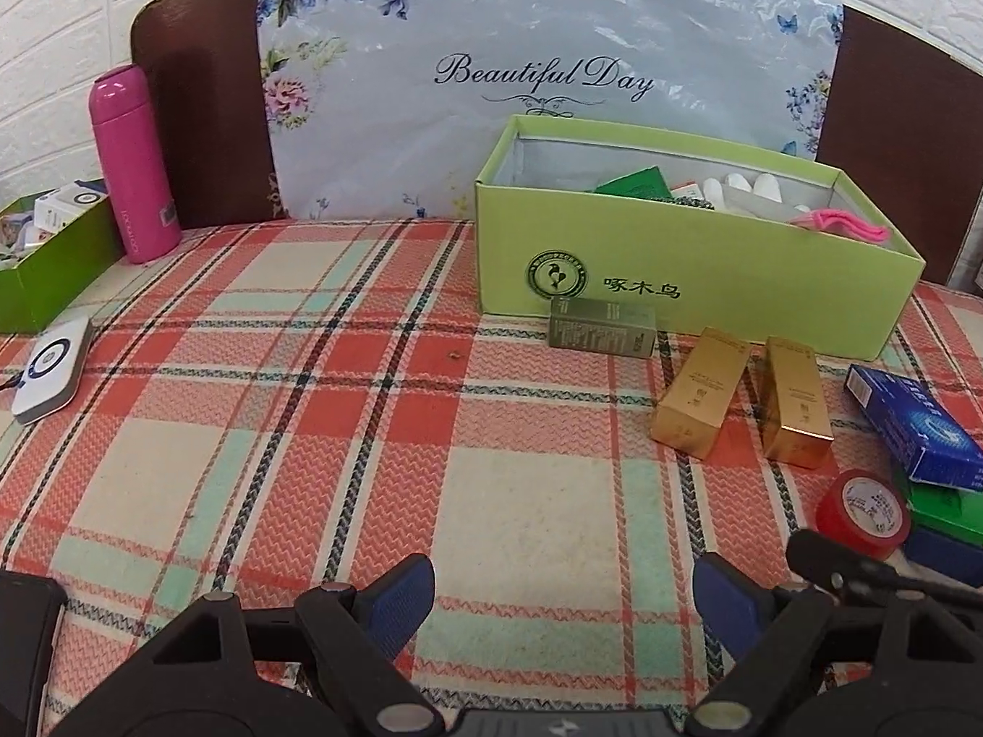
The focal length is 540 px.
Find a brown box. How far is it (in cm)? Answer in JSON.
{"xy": [692, 409], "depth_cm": 24.8}
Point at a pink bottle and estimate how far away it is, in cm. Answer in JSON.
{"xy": [154, 226], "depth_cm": 37.0}
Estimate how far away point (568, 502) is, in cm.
23.5
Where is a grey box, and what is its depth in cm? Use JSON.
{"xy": [607, 327], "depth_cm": 29.5}
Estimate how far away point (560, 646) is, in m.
0.187
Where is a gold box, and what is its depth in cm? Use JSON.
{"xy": [796, 425], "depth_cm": 24.7}
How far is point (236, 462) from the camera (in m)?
0.231
